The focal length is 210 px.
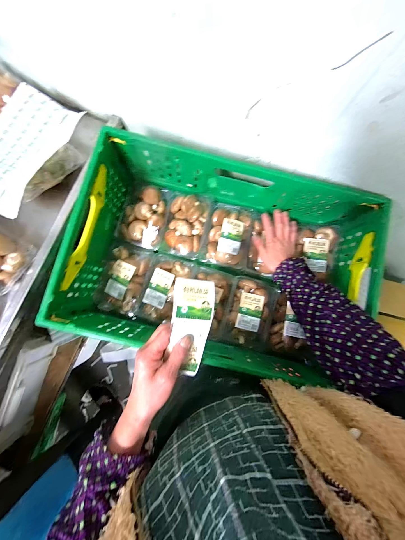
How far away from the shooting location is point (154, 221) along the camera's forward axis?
0.528 m

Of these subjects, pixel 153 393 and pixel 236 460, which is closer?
pixel 236 460

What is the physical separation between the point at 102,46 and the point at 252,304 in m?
0.812

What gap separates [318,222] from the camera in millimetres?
557

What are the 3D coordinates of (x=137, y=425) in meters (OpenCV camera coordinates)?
(-0.085, 0.202, 0.267)

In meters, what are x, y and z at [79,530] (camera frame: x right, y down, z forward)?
(-0.138, 0.291, 0.230)

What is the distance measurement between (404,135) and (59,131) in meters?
0.641

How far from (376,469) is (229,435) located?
122 mm

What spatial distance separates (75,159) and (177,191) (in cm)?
24.5

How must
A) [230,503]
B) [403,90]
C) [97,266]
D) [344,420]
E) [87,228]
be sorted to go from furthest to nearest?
[97,266] → [87,228] → [403,90] → [344,420] → [230,503]

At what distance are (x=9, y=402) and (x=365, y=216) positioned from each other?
3.495 ft

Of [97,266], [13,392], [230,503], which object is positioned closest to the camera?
[230,503]

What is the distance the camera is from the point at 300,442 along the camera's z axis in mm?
188

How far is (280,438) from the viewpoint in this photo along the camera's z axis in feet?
0.685

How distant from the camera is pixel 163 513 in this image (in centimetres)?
18.3

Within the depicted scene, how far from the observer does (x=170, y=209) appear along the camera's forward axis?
55.0 cm

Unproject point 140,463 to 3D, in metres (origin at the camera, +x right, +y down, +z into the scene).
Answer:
(-0.078, 0.246, 0.262)

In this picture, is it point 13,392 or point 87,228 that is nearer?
point 87,228

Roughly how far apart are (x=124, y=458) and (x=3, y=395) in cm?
57.3

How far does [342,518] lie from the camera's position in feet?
0.448

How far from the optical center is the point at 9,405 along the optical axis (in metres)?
0.603

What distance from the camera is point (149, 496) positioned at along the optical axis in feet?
0.661
